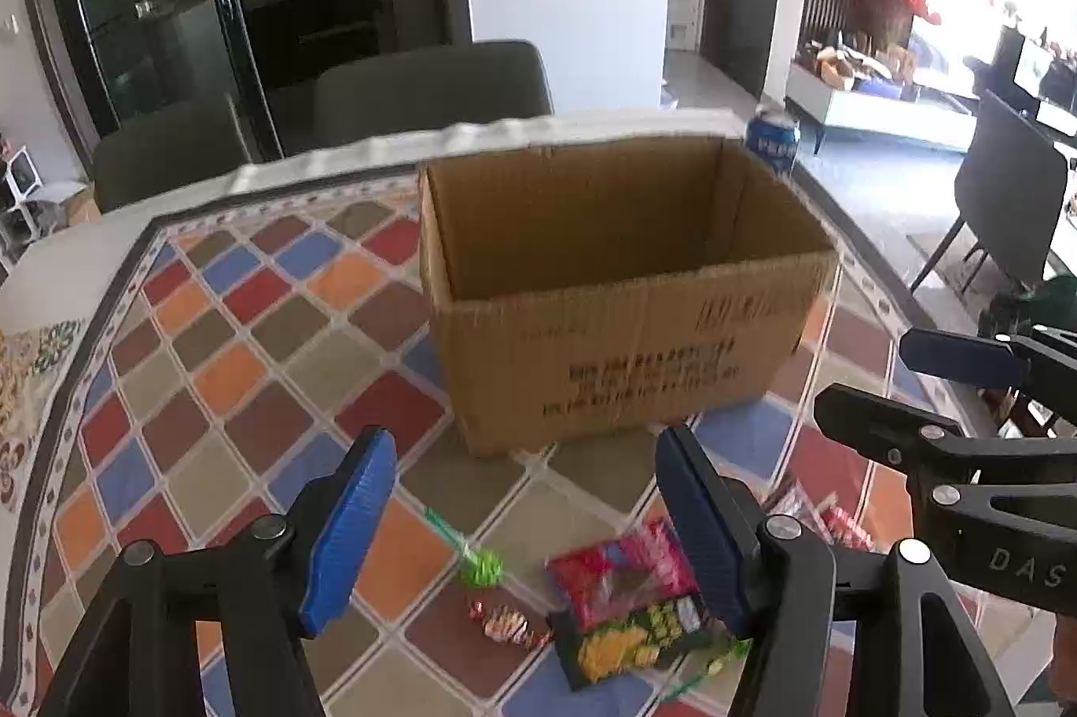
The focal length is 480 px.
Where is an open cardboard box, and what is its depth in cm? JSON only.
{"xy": [632, 341], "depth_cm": 24.8}
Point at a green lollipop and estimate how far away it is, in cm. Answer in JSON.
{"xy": [479, 565], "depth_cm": 25.0}
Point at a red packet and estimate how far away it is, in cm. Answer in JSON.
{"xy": [622, 571], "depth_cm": 24.7}
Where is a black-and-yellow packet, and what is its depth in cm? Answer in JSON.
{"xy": [632, 638], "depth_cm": 22.3}
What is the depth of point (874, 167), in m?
1.981
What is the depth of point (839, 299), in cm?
40.7
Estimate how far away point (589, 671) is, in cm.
21.3
